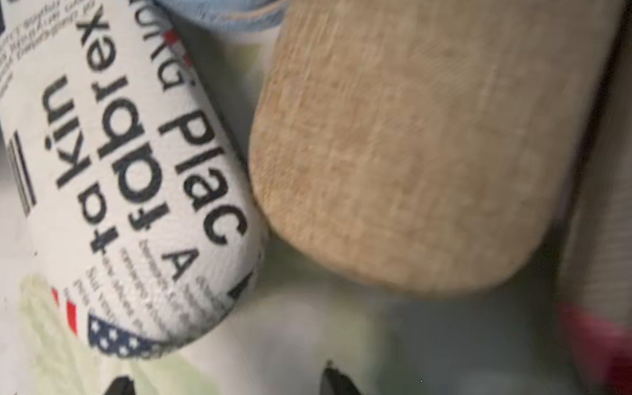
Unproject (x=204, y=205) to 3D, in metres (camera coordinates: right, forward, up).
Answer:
(-0.027, 0.100, -0.002)

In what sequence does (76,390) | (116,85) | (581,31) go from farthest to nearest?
(76,390) → (116,85) → (581,31)

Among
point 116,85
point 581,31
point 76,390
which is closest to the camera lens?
point 581,31

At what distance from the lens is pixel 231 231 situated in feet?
0.330

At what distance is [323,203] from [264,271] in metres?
0.050

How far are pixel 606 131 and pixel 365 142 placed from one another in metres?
0.039

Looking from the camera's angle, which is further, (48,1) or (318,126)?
(48,1)

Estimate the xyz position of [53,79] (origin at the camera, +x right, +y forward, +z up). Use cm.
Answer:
(-7.3, 10.6, 3.0)

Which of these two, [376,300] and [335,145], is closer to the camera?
[335,145]

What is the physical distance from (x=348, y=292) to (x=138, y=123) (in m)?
0.069

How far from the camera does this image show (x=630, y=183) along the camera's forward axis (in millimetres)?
83

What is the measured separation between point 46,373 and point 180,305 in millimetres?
89

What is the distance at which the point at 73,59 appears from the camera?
0.107 m

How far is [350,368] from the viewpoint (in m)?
0.121

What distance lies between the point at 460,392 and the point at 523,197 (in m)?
0.053

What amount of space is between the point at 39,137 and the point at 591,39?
122 mm

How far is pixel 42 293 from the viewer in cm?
15.1

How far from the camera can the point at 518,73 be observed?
0.084 metres

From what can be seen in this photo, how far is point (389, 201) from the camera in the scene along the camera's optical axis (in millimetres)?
85

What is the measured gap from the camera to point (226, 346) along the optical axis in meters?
0.130

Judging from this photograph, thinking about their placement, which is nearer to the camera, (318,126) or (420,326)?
(318,126)

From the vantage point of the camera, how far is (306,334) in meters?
0.124

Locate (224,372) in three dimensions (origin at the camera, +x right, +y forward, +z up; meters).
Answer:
(-0.027, 0.129, -0.046)
